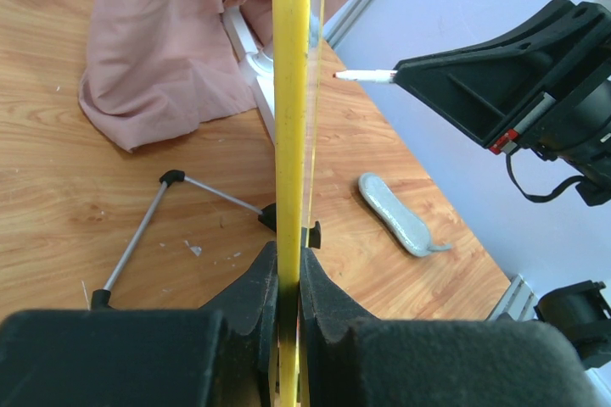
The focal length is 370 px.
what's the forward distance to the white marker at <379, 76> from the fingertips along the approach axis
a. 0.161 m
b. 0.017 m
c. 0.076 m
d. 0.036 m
a
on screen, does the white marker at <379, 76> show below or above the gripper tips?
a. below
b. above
b
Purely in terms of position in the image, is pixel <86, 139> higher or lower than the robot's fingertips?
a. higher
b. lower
a
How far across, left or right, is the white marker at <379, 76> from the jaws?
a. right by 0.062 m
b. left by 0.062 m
a
